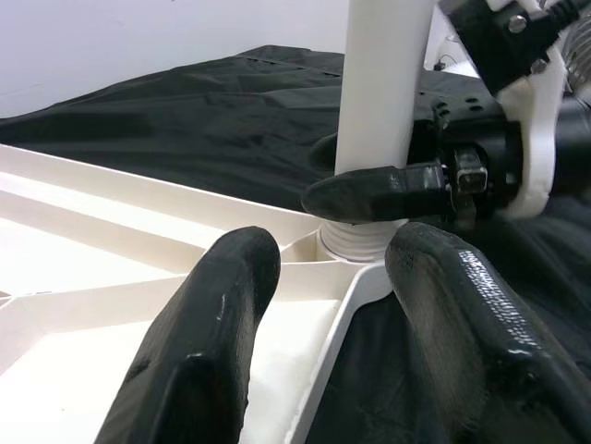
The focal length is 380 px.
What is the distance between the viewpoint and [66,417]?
159mm

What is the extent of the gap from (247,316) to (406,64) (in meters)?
0.119

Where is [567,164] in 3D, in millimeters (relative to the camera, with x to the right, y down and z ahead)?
(108, -23, 149)

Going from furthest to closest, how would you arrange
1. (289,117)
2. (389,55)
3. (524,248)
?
(289,117) → (524,248) → (389,55)

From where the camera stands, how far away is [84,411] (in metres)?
0.161

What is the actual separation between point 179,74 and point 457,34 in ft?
1.504

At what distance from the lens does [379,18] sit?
0.137 m

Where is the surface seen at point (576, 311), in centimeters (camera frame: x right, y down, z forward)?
(15.8, 5.1, 21.0)

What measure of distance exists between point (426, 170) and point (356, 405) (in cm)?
11.2

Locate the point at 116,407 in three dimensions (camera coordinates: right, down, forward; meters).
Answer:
(-0.028, 0.029, 0.057)

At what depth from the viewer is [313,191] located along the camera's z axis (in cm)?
17.2

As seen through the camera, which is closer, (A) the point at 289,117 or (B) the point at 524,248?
(B) the point at 524,248

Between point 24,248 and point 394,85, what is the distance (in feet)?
0.889

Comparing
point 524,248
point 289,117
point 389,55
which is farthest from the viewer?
point 289,117

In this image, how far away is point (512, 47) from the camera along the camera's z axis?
129mm

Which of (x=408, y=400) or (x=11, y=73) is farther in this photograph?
(x=11, y=73)

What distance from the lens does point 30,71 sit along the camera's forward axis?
44.1 cm

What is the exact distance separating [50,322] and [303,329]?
129 millimetres

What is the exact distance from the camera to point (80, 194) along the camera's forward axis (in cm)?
28.8

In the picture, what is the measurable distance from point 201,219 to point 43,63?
360 mm

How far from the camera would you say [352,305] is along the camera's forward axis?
0.192m

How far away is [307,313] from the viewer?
202 mm

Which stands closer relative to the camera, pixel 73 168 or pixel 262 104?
pixel 73 168
